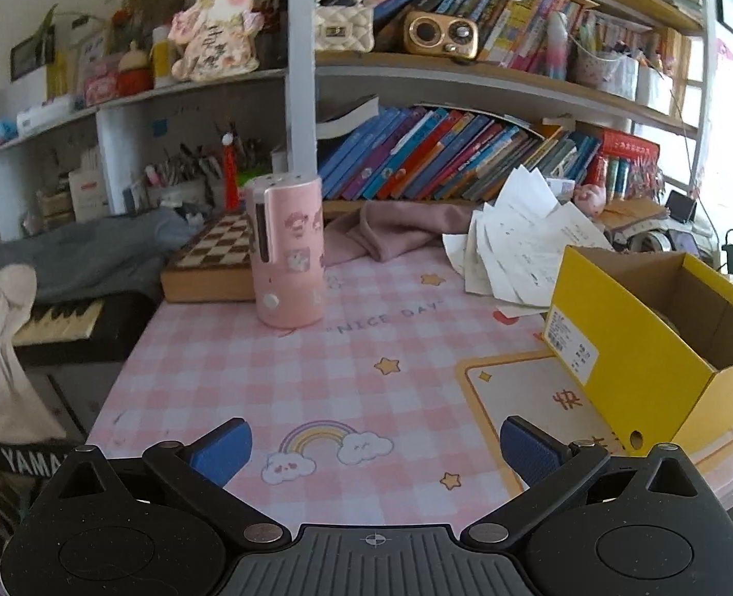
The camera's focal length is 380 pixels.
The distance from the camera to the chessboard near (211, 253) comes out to 513 mm.
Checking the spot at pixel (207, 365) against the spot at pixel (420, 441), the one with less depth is the spot at pixel (420, 441).
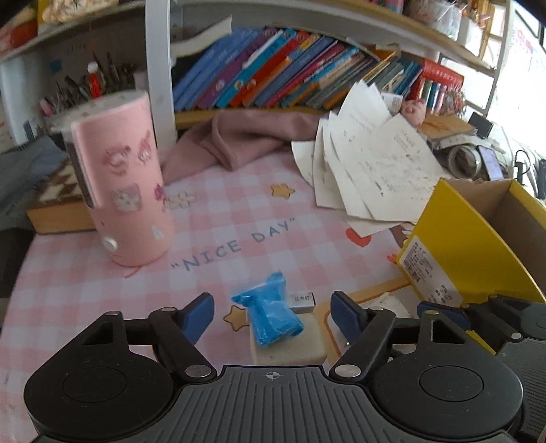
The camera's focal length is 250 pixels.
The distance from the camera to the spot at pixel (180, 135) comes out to 460 mm.
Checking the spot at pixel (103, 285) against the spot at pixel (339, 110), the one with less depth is the spot at pixel (103, 285).
